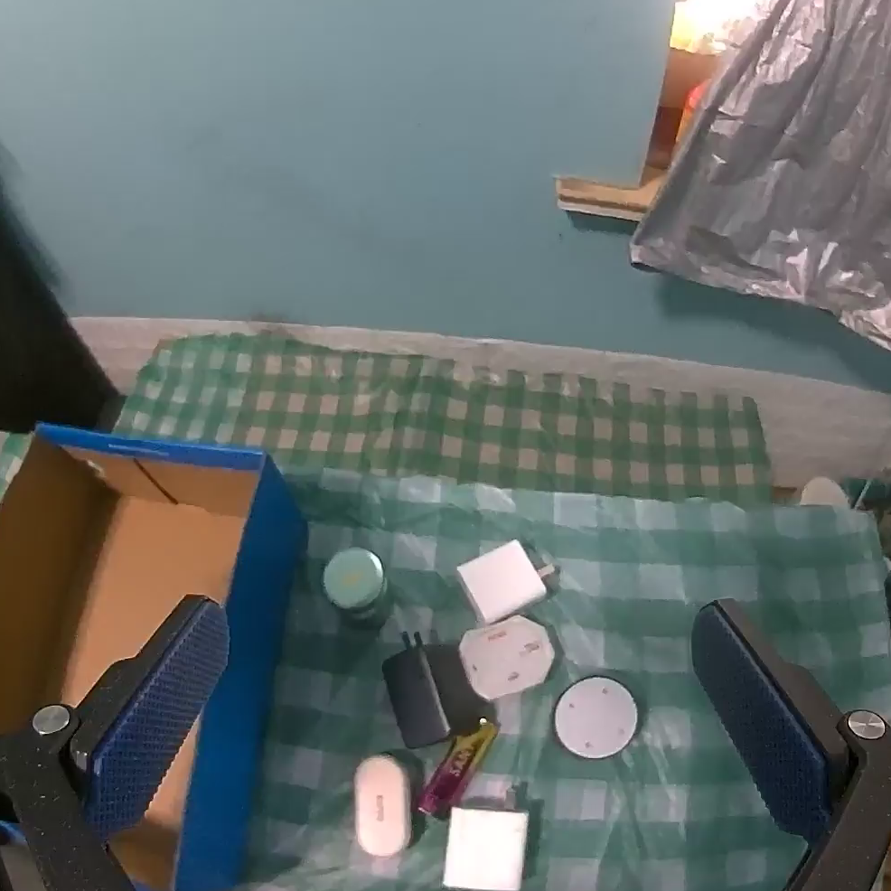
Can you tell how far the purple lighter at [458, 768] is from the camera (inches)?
It's 13 in away.
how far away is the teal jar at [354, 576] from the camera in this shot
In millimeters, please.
Close to 356 mm.
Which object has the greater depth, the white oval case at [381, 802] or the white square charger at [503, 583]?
the white square charger
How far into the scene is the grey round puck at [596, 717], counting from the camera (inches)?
The camera is 13 in from the grey round puck at [596, 717].
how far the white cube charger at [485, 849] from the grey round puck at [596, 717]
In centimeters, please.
I'd say 12 cm.
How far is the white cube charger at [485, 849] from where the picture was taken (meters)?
0.29 m or so.
